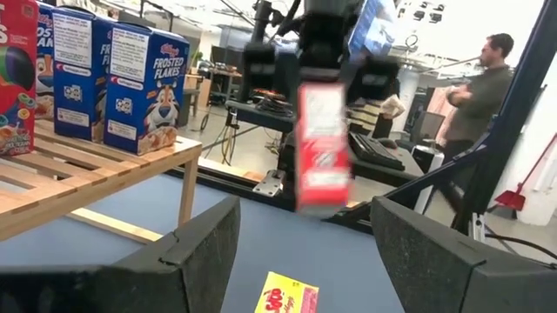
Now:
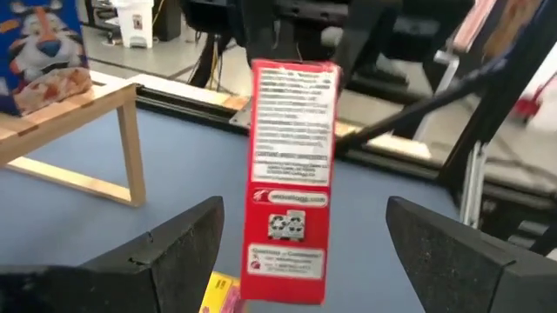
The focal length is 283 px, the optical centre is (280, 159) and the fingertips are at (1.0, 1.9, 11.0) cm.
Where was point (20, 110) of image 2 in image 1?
[138, 151]
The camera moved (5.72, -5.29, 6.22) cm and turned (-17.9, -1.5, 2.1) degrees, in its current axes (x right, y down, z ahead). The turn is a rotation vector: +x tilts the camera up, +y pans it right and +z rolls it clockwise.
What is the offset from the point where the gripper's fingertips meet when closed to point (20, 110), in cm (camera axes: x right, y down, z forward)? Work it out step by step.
Same point in image 1: (138, 151)
Lens distortion: small
Corrected for the turn = (138, 151) rotated by (17.9, 1.5, -2.1) degrees = (138, 65)
Shift in x = 138 - 20 = 118 px
Pixels from centre = 138 - 280 = -142 px
Depth = (focal length · move right - pixels from centre · move ahead) / shift = (283 · 5.72 - (-142) · 6.22) / 118 = (1618.76 - (-883.24)) / 118 = 2502 / 118 = 21.2 cm
Right of the camera ≈ -19.8 cm
Down from the camera ≈ -3.7 cm
Offset = (right, down, depth) - fingertips = (-19.8, -3.7, 21.2) - (1.0, 1.9, 11.0) = (-20.8, -5.6, 10.2) cm
Between the fingers? no
